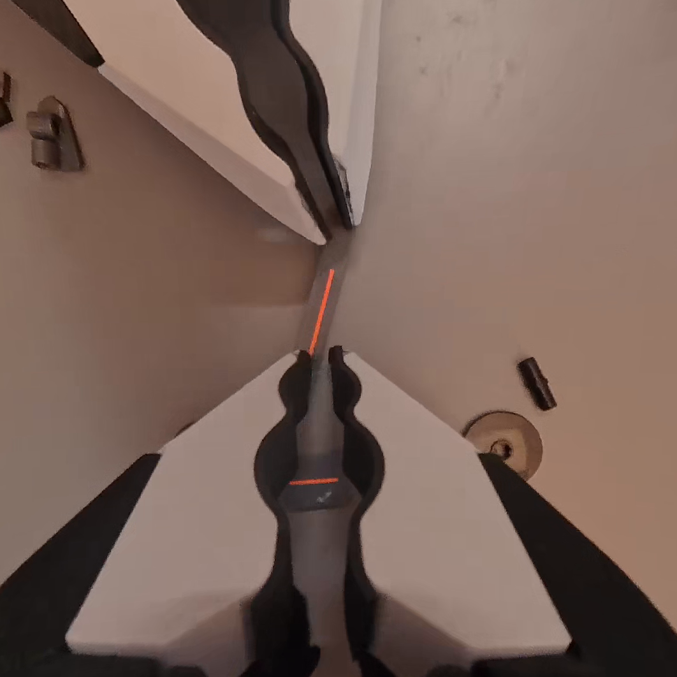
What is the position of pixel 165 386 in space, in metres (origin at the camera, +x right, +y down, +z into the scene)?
(-0.057, 0.017, 0.165)

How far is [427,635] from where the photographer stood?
0.062 metres

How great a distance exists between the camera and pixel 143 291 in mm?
167

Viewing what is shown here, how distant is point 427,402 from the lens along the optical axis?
0.522 ft

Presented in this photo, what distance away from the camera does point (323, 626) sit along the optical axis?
15.7cm

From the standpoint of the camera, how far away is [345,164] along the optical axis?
0.429 feet

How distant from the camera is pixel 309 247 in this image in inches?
6.45

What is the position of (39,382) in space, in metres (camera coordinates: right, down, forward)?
(-0.101, 0.016, 0.167)

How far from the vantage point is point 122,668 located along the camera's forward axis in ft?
0.181

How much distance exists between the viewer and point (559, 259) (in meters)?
0.159

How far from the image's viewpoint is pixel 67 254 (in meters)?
0.169

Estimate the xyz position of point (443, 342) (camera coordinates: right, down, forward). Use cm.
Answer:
(3.1, 0.3, 16.0)
